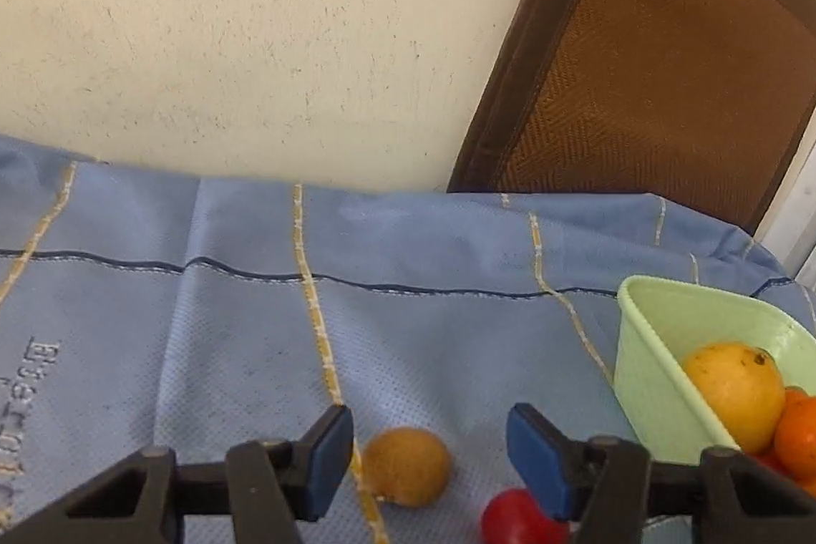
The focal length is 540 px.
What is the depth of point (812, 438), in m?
0.189
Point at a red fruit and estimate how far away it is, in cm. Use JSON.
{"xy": [522, 527], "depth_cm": 15.5}
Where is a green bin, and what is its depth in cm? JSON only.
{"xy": [654, 366], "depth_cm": 22.0}
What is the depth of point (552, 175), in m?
0.396
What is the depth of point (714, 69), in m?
0.369
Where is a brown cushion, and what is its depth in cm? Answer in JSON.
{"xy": [654, 51], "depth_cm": 34.5}
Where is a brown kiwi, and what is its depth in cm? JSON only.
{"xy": [409, 467], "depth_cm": 16.4}
